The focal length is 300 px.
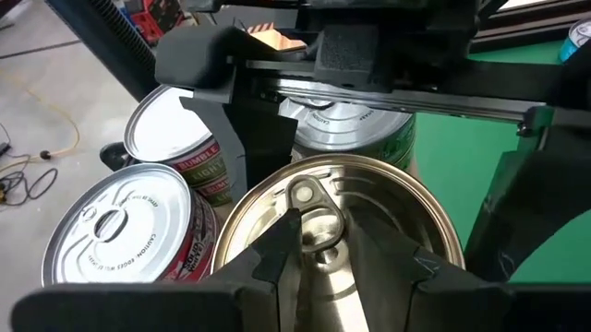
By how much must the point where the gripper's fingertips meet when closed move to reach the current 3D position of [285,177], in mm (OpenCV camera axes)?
(-15, -16, 6)

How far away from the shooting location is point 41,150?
2002 mm

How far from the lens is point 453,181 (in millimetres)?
319

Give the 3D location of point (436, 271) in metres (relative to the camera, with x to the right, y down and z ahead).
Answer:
(0.029, 0.021, 0.062)

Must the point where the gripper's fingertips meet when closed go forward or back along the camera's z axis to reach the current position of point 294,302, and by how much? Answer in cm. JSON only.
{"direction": "back", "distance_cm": 2.5}

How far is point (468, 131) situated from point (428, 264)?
0.333m

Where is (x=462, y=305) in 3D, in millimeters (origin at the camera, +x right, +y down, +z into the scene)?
(24, 20, 44)

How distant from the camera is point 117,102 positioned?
2.066 meters

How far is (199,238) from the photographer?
154mm

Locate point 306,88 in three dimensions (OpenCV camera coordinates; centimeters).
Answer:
(0.3, -3.2, 12.1)

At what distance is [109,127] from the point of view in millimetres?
1948

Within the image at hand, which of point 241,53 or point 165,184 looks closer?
point 241,53

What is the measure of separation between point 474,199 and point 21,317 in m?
0.342

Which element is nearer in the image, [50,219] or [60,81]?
[50,219]

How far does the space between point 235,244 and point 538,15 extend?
0.487 meters

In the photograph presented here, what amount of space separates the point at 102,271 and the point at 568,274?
34.3cm

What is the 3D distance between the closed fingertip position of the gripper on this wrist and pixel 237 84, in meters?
0.060

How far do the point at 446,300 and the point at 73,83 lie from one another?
301.0cm

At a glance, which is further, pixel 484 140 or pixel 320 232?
pixel 484 140

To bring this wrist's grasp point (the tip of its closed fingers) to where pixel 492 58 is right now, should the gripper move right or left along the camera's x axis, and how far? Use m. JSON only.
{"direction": "right", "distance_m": 0.246}

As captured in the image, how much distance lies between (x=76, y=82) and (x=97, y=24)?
79.94 inches

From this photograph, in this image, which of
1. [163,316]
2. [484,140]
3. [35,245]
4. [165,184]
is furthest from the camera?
[35,245]

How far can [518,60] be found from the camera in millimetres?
378

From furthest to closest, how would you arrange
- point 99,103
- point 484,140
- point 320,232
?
point 99,103
point 484,140
point 320,232

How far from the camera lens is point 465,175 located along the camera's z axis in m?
0.319

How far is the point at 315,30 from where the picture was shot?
0.103 m

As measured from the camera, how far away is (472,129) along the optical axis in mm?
344
